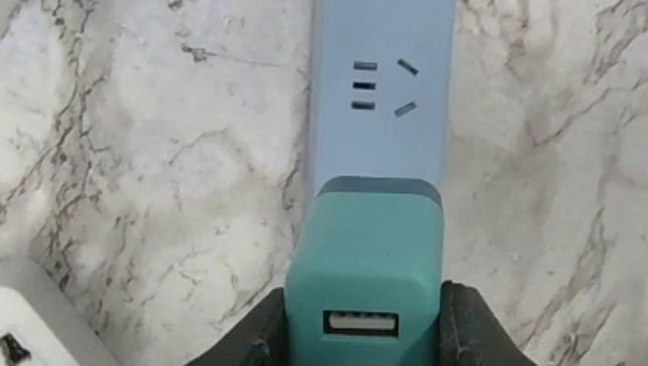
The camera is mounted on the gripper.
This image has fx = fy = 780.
(1) Range to the point at (449,273)?
Options: 29.9 cm | 13.7 cm
Solution: 29.9 cm
(2) what is distance of the point at (178,296) to the camera
Options: 13.5 cm | 59.2 cm | 28.3 cm
Solution: 28.3 cm
(3) What distance is the point at (480,49) from the camera at?
Options: 18.1 cm | 28.8 cm
Solution: 28.8 cm
(4) What's the distance from my viewpoint to the point at (315,113)?
Options: 223.8 cm | 52.9 cm | 108.8 cm | 25.7 cm
Solution: 25.7 cm
